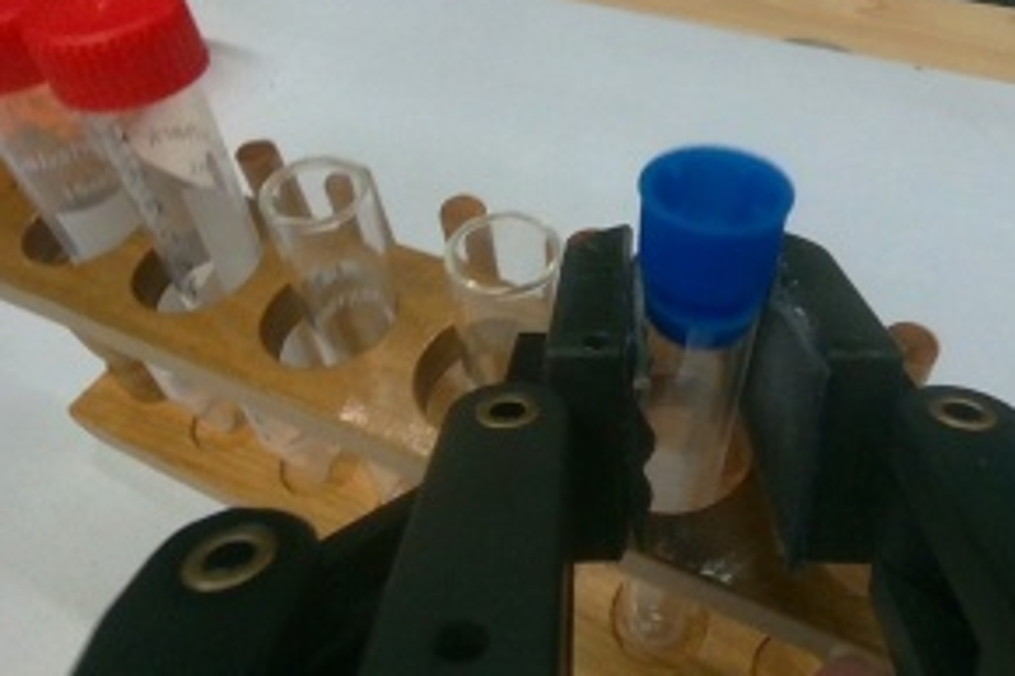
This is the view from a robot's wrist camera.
Swinging the camera left or right would put the blue cap located at (715, 194) farther from the centre of view. Which is it?

Left

Would nudging the blue cap located at (715, 194) rightward in the camera's view give it more room from the red cap located at (113, 36)?

Yes

